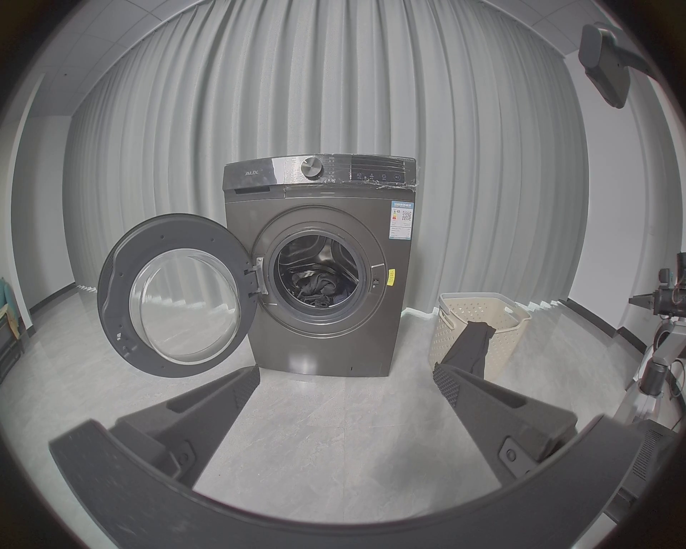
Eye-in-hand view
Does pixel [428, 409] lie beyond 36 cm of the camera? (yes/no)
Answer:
yes
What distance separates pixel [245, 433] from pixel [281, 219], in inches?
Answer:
29.3 in
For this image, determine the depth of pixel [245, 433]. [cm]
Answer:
47.8 cm
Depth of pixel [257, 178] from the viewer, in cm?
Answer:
48.6 cm
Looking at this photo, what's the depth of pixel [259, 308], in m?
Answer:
0.643 m
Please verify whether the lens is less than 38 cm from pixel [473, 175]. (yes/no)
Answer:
no
